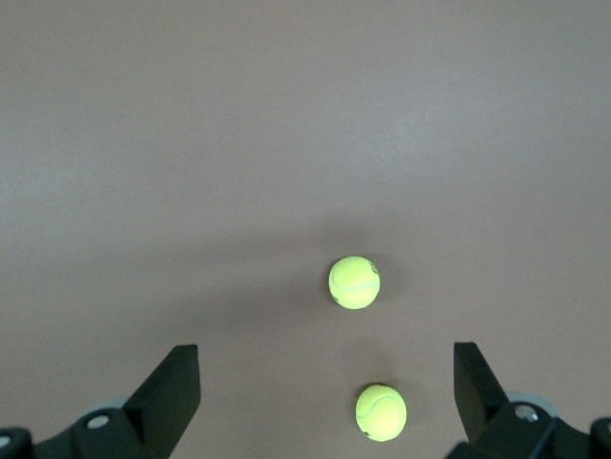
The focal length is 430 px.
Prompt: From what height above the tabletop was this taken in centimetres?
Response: 59.4 cm.

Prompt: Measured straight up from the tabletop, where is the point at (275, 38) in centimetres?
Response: 0.0 cm.

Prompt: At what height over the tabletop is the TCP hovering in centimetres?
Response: 43.3 cm.

